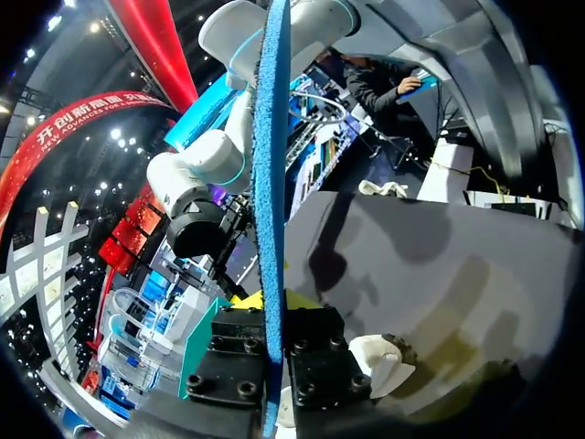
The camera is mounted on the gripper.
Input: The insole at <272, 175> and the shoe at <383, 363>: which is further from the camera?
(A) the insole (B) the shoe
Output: B
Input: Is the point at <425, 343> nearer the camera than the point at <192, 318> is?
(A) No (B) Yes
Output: B
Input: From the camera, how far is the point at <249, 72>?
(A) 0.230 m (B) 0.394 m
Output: A
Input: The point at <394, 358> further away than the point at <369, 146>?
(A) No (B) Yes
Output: A
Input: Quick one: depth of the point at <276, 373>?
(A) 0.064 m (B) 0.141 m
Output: A
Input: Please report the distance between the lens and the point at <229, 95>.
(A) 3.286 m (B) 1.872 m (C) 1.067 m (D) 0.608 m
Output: B
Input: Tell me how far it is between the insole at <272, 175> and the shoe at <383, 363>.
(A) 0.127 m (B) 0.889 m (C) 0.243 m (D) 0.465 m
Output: C
